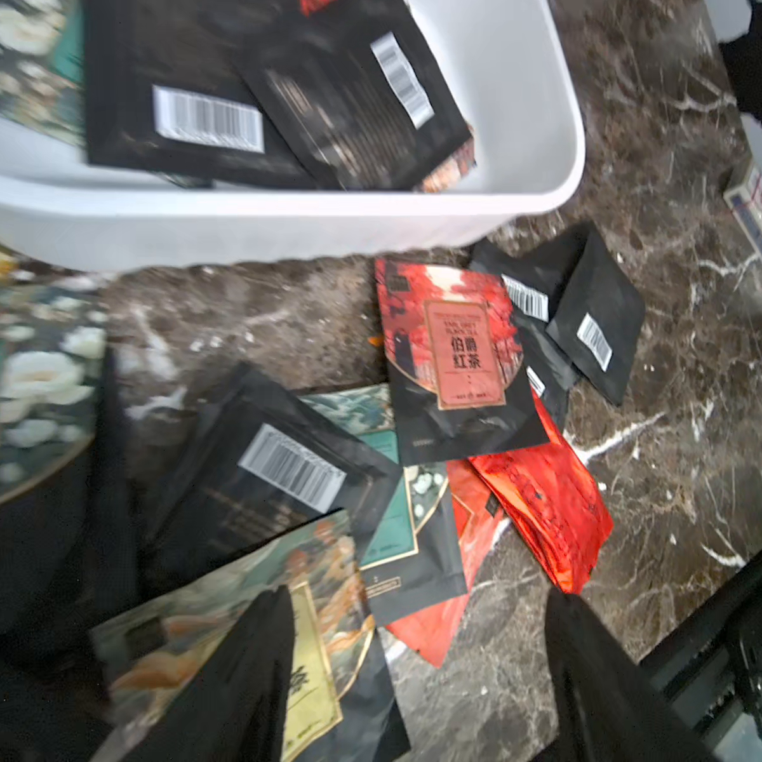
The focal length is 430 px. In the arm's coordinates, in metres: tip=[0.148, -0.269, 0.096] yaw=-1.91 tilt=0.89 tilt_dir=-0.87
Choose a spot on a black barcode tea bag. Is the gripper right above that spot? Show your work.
Black barcode tea bag: at (341, 72)
Going straight down, the gripper lands at: (323, 567)
Gap right in the picture ≈ -0.009 m (measured in the arm's xy plane; from this camera angle, the point appears right of the landing spot)
Gap up in the picture ≈ 0.192 m
Picture right, in the arm's axes = (cos(yaw), sin(yaw)) = (cos(-1.91), sin(-1.91)) = (-0.333, -0.943)
Picture up, in the arm's axes = (-sin(yaw), cos(yaw)) = (0.943, -0.333)
Move = gap right × picture right + gap up × picture up = -0.009 × (-0.333, -0.943) + 0.192 × (0.943, -0.333) = (0.184, -0.055) m
Goal = tip + move = (0.148, -0.269) + (0.184, -0.055) = (0.332, -0.324) m
Distance to move = √(0.184² + (-0.055)²) = 0.192 m
Lined up (within 0.02 m)? 0.192 ≥ 0.02, so no
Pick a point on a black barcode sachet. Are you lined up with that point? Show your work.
Black barcode sachet: at (277, 458)
Going straight down, the gripper lands at: (323, 567)
Gap right in the picture ≈ -0.020 m
Gap up in the picture ≈ 0.035 m
Picture right, in the arm's axes = (cos(yaw), sin(yaw)) = (cos(-1.91), sin(-1.91)) = (-0.333, -0.943)
Picture up, in the arm's axes = (-sin(yaw), cos(yaw)) = (0.943, -0.333)
Move = gap right × picture right + gap up × picture up = -0.020 × (-0.333, -0.943) + 0.035 × (0.943, -0.333) = (0.040, 0.007) m
Goal = tip + move = (0.148, -0.269) + (0.040, 0.007) = (0.188, -0.262) m
Distance to move = √(0.040² + 0.007²) = 0.041 m
Lined up (within 0.02 m)? 0.041 ≥ 0.02, so no
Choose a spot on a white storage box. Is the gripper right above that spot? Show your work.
White storage box: at (87, 218)
Going straight down, the gripper lands at: (323, 567)
Gap right in the picture ≈ -0.076 m
Gap up in the picture ≈ 0.080 m
Picture right, in the arm's axes = (cos(yaw), sin(yaw)) = (cos(-1.91), sin(-1.91)) = (-0.333, -0.943)
Picture up, in the arm's axes = (-sin(yaw), cos(yaw)) = (0.943, -0.333)
Move = gap right × picture right + gap up × picture up = -0.076 × (-0.333, -0.943) + 0.080 × (0.943, -0.333) = (0.101, 0.045) m
Goal = tip + move = (0.148, -0.269) + (0.101, 0.045) = (0.249, -0.224) m
Distance to move = √(0.101² + 0.045²) = 0.111 m
Lined up (within 0.02 m)? 0.111 ≥ 0.02, so no
